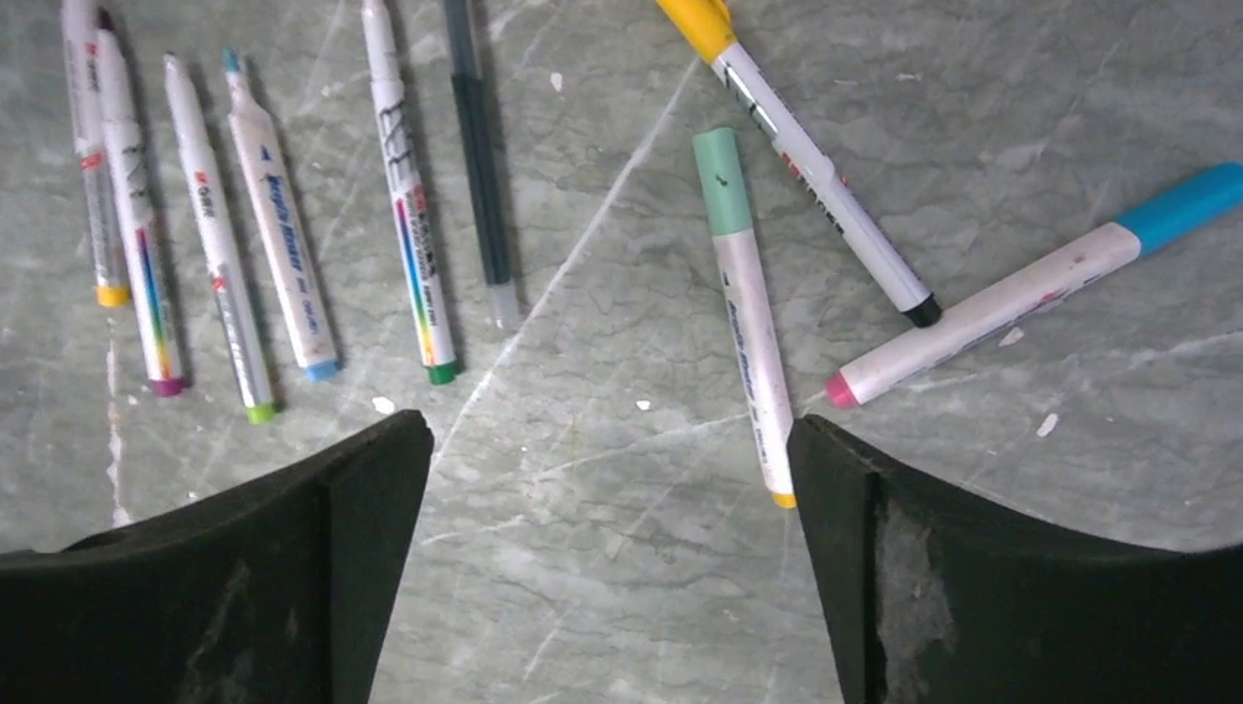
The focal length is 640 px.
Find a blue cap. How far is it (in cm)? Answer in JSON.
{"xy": [1205, 197], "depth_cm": 16.9}
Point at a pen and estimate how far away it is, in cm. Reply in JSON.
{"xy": [761, 99], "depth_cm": 17.9}
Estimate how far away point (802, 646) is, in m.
0.23
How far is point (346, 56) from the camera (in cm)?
20.5
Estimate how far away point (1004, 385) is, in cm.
19.8
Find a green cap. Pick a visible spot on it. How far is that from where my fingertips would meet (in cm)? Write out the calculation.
Where the fingertips would meet: pixel (608, 429), depth ~ 14.9 cm
Green cap: pixel (714, 145), depth ~ 18.6 cm
Forward = object depth - fingertip depth = 18.6 - 14.9 = 3.7 cm
Right of the fingertips ~ 3.0 cm
Down from the fingertips ~ -7.8 cm
Straight-line distance = sqrt(forward**2 + right**2 + down**2) = sqrt(3.7**2 + 3.0**2 + (-7.8)**2) = 9.1 cm
